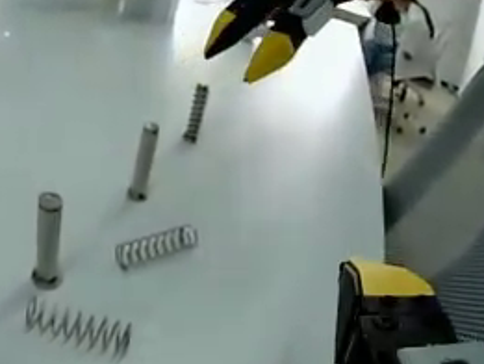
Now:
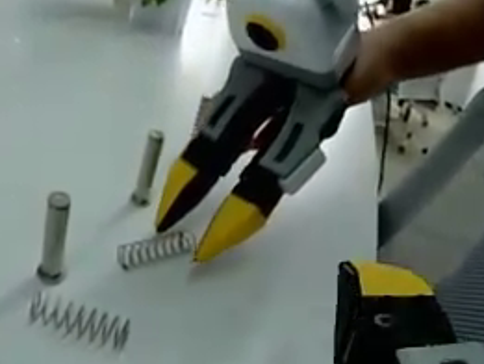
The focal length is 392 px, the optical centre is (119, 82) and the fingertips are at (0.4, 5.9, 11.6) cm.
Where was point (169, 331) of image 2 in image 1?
[172, 332]
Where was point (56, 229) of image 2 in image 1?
[48, 232]
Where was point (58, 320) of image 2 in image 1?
[55, 327]
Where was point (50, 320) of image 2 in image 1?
[48, 327]
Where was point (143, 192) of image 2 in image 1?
[140, 186]
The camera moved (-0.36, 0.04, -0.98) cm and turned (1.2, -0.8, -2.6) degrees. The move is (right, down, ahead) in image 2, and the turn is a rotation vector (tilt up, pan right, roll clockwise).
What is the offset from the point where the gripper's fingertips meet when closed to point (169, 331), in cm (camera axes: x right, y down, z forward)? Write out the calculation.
Match in image 1: (172, 332)
Lens distortion: noticeable, but triangulation still works here
Corrected for the turn = (172, 332) rotated by (-1.2, 0.8, 2.6) degrees = (167, 346)
Disparity in y = 346 − 331 = 15 px
Pixels from centre = 346 − 82 = 264 px
Depth = (focal length × move down − pixels from centre × move ahead) / disparity = (392 × 0.04 − 264 × (-0.98)) / 15 = (15.68 − (-258.72)) / 15 = 274.4 / 15 = 18.3 cm
Right of the camera ≈ 2.7 cm
Down from the camera ≈ 13.7 cm
From the fingertips = (right, down, depth) − fingertips = (2.7, 13.7, 18.3) − (0.4, 5.9, 11.6) = (2.3, 7.8, 6.7) cm
Between the fingers? no
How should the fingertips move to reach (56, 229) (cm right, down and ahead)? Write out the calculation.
Match in image 1: (48, 232)
Lens distortion: too large to triangulate
Depth ≈ 18.7 cm
Right of the camera ≈ -3.2 cm
Down from the camera ≈ 7.4 cm
From the fingertips = (right, down, depth) − fingertips = (-3.2, 7.4, 18.7) − (0.4, 5.9, 11.6) = (-3.6, 1.5, 7.1) cm
Between the fingers? no
